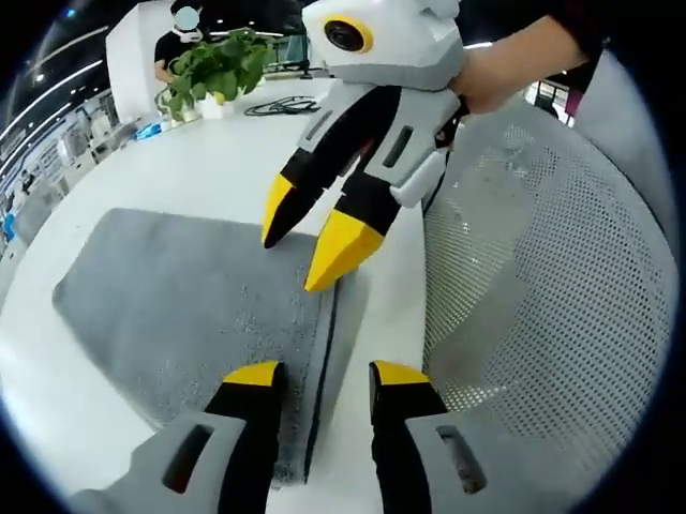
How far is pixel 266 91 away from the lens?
841 millimetres

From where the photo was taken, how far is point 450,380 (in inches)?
4.96

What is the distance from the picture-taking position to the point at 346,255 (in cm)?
10.9

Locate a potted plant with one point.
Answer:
[214,64]

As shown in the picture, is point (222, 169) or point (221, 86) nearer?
point (222, 169)

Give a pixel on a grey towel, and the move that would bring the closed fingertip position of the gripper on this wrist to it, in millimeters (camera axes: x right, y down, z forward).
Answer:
[182,299], offset (-108, -23, 13)

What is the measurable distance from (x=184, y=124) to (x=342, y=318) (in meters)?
0.841

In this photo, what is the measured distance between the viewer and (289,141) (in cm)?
35.2

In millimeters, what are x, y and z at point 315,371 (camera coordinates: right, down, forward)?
(-11, 64, 121)

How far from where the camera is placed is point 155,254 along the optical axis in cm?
16.3

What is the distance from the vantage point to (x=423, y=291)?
0.556 feet

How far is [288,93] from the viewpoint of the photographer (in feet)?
2.435

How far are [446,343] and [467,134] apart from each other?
239mm

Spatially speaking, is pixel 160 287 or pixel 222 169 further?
pixel 222 169

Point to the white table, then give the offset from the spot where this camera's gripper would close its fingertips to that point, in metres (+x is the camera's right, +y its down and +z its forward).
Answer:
(204,161), offset (-0.223, -0.224, 0.194)

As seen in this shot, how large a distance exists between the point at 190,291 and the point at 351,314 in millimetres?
119

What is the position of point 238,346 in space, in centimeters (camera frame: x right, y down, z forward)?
(-5.8, 5.1, 12.2)

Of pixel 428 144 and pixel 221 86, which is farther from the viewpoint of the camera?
pixel 221 86

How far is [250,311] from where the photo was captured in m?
0.138

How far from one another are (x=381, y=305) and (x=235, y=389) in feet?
0.379
